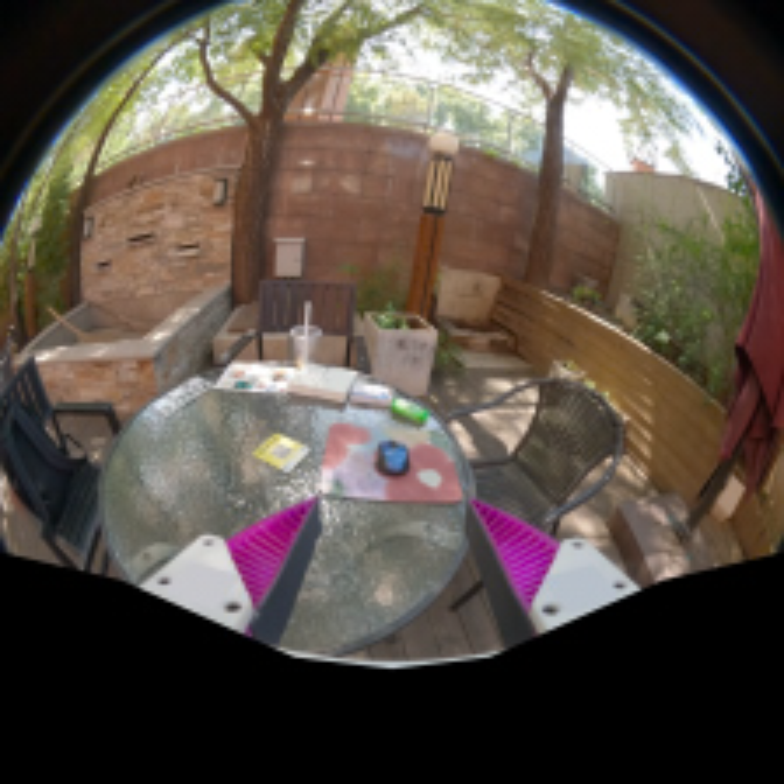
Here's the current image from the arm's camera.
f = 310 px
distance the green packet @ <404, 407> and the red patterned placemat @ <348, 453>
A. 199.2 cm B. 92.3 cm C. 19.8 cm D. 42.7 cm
C. 19.8 cm
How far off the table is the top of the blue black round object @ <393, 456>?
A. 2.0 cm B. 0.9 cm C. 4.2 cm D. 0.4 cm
C. 4.2 cm
